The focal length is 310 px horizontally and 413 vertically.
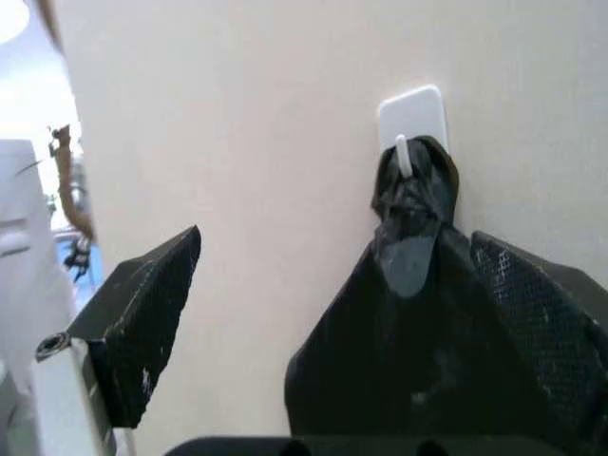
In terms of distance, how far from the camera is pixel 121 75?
42.5cm

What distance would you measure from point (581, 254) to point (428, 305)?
0.327 feet

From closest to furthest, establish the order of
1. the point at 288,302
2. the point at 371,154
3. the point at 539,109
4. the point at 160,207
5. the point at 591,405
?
the point at 591,405
the point at 539,109
the point at 371,154
the point at 288,302
the point at 160,207

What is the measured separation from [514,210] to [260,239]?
0.231 metres

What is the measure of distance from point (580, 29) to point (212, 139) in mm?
320

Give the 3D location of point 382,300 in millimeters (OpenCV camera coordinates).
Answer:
(62, 41, 232)

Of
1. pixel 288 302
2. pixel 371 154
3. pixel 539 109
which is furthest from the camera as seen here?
pixel 288 302

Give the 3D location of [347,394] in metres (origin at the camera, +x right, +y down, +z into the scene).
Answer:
(0.040, 0.107, 0.266)

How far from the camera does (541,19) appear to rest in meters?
0.194

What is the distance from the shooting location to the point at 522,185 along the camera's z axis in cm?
21.2

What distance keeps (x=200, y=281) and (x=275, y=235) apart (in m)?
0.134

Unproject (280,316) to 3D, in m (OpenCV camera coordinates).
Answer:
(-0.021, 0.073, 0.341)

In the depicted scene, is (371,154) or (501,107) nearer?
(501,107)

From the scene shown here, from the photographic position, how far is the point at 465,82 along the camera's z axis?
0.722 ft

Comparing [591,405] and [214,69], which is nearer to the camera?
[591,405]

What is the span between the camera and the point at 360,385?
10.09 inches

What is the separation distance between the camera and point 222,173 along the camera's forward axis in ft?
1.164

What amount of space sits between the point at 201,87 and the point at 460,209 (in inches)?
11.15

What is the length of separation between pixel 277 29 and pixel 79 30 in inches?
14.22

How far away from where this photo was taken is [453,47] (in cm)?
22.1

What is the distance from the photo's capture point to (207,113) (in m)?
0.353

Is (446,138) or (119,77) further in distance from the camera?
(119,77)

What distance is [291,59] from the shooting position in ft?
0.949
